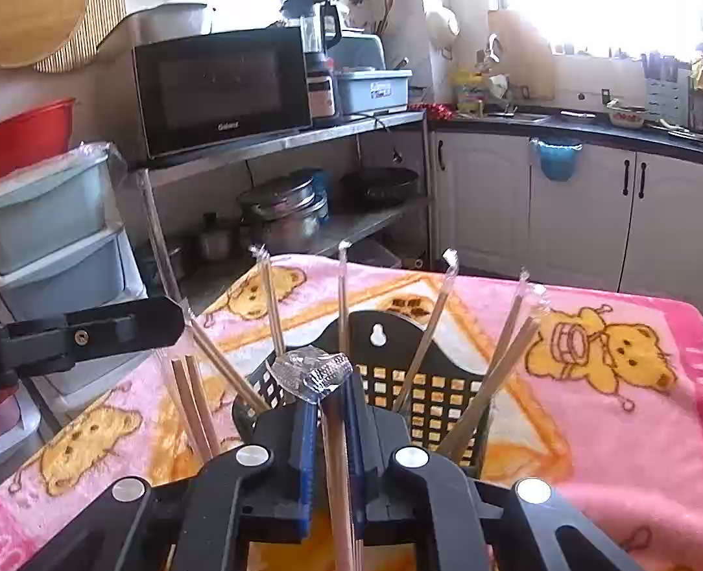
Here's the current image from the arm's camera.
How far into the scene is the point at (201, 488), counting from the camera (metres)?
Roughly 0.066m.
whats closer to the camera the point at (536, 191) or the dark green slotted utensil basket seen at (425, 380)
The dark green slotted utensil basket seen at (425, 380).
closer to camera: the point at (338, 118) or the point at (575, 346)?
The point at (575, 346).
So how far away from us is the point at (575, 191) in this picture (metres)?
Roughly 1.255m.
